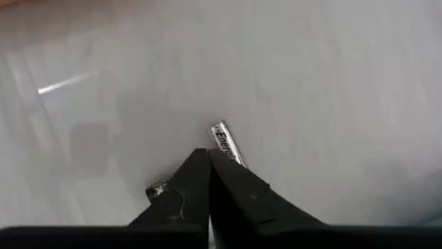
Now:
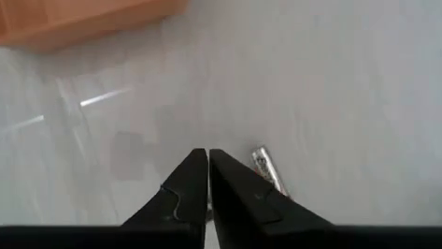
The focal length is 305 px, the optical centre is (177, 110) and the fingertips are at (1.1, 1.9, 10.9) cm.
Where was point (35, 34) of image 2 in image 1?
out of view
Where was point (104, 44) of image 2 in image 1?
[44, 11]
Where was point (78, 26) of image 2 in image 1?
out of view
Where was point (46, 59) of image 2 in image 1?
out of view
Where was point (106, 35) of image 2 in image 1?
out of view
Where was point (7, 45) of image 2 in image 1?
out of view
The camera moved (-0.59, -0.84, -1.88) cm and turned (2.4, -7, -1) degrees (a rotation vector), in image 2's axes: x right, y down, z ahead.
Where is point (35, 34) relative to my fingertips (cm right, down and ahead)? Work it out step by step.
Match in image 1: out of view, so can't triangulate
Depth ≈ 16.7 cm
Right of the camera = (x − centre x) × depth ÷ focal length = (35 − 177) × 16.7 ÷ 305 = -7.8 cm
Down from the camera = (y − centre y) × depth ÷ focal length = (34 − 110) × 16.7 ÷ 305 = -4.2 cm
From the fingertips = (right, down, depth) − fingertips = (-7.8, -4.2, 16.7) − (1.1, 1.9, 10.9) = (-8.9, -6.1, 5.8) cm
Would closing now pinch that exact spot? no
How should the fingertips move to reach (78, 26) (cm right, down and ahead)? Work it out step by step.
Match in image 1: out of view, so can't triangulate
Depth ≈ 17.6 cm
Right of the camera = (x − centre x) × depth ÷ focal length = (78 − 177) × 17.6 ÷ 305 = -5.7 cm
Down from the camera = (y − centre y) × depth ÷ focal length = (26 − 110) × 17.6 ÷ 305 = -4.8 cm
From the fingertips = (right, down, depth) − fingertips = (-5.7, -4.8, 17.6) − (1.1, 1.9, 10.9) = (-6.8, -6.7, 6.7) cm
Would closing now pinch that exact spot? no
